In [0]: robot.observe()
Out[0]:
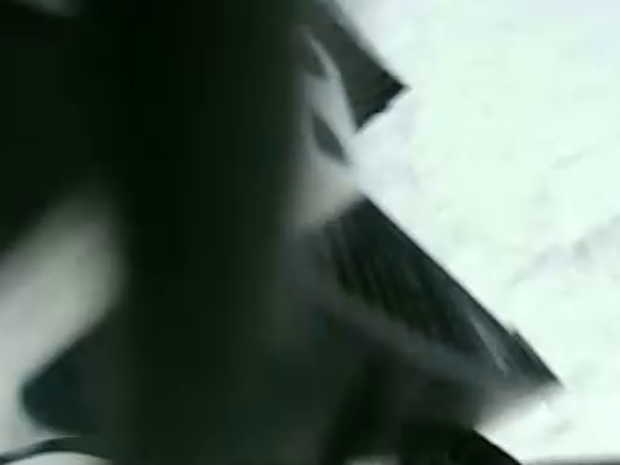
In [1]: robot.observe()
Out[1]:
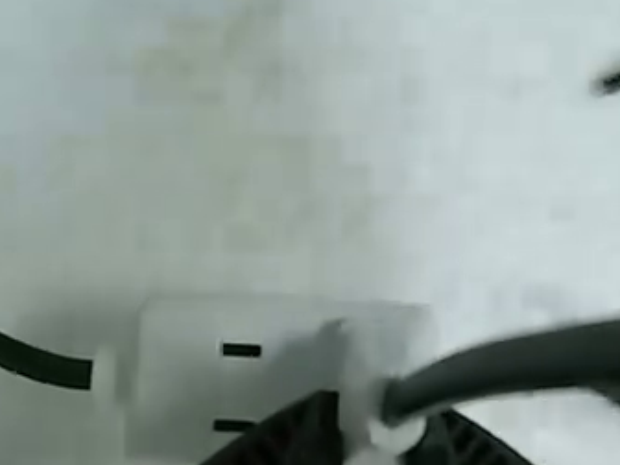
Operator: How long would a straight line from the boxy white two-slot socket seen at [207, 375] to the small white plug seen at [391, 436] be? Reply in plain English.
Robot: ~1.5 in
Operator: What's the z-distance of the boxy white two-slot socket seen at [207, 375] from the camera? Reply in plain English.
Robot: The camera is 5.6 in from the boxy white two-slot socket seen at [207, 375].
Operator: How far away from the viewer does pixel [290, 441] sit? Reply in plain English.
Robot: Looks like 4.7 in.
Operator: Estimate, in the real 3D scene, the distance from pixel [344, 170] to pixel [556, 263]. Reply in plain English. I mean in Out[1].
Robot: Around 2.0 in.
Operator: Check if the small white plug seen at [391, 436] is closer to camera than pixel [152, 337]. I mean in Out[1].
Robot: yep
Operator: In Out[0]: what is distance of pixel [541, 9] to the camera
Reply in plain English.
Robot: I'd estimate 13.1 in.
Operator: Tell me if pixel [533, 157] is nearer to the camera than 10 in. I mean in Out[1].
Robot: yep
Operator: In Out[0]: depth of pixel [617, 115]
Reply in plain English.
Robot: That's 11.8 in.
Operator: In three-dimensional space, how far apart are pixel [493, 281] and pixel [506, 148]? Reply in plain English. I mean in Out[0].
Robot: Roughly 2.2 in in a straight line.
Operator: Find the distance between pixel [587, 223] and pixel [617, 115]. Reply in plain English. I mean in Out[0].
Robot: roughly 2.0 in
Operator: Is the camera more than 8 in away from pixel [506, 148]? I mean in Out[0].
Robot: yep
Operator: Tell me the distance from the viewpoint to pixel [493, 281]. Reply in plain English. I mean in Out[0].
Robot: Around 10.4 in.
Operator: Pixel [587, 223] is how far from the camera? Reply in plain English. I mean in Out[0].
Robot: The camera is 10.8 in from pixel [587, 223].
